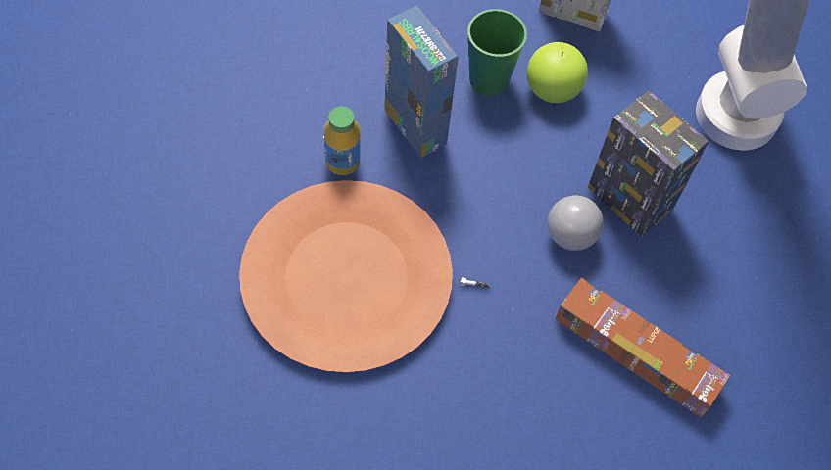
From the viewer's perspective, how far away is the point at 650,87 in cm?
142.8

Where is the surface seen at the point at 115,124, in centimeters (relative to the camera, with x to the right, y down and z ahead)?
(-38.4, -14.1, 136.3)

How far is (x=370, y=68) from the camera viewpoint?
1.422m

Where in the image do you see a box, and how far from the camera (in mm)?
[419,80], 1234 mm

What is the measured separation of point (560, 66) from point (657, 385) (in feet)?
1.369

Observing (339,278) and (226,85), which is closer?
(339,278)

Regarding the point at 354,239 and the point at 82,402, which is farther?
the point at 354,239

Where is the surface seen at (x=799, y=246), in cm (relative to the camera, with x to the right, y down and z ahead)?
(47.6, 1.4, 132.4)

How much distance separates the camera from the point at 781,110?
1.325m

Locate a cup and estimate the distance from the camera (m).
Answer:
(498, 40), 1.391 m

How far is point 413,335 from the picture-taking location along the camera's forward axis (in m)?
1.232

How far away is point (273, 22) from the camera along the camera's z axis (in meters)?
1.451

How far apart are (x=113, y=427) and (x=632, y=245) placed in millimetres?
648

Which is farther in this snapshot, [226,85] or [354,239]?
[226,85]

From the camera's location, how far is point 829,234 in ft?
4.376

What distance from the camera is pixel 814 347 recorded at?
126.1 centimetres

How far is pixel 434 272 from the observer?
1272mm

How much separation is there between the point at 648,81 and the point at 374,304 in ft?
1.616

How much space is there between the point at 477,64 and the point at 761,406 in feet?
1.761
